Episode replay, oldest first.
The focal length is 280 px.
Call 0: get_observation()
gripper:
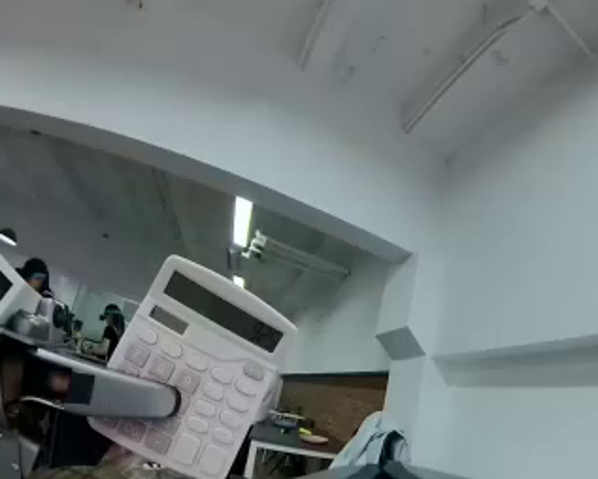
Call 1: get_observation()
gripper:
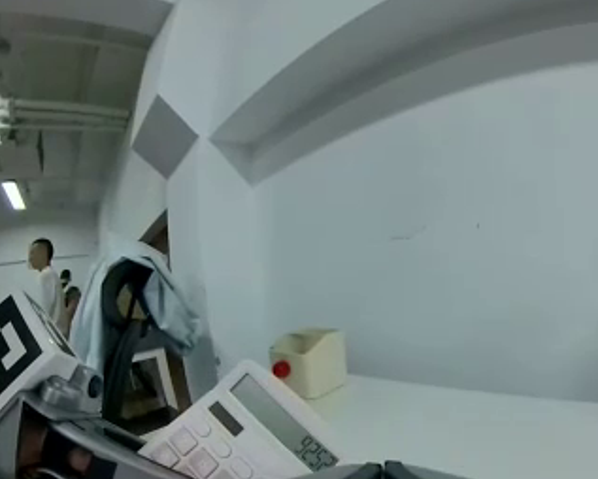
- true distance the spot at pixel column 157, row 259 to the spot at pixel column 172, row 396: 1.1 meters
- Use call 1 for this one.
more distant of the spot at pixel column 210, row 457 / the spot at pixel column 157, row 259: the spot at pixel column 157, row 259
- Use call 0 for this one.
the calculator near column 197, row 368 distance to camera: 0.2 meters
